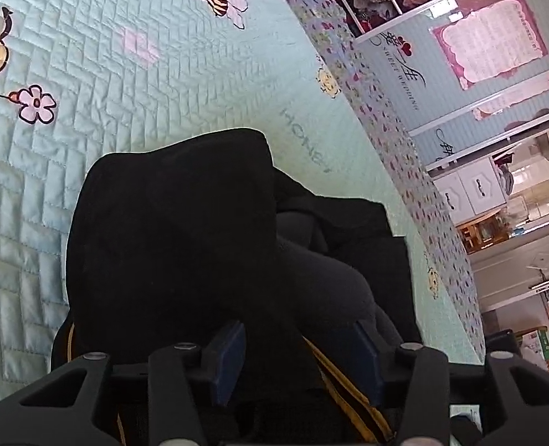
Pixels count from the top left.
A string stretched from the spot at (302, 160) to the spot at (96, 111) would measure 0.34 metres.
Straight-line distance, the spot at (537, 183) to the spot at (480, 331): 1.90 metres.
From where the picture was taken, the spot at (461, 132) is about 2.36 metres away.
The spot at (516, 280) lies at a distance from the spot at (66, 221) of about 3.23 metres.
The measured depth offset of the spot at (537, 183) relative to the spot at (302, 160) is 2.12 metres.
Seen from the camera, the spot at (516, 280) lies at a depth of 2.74 metres.
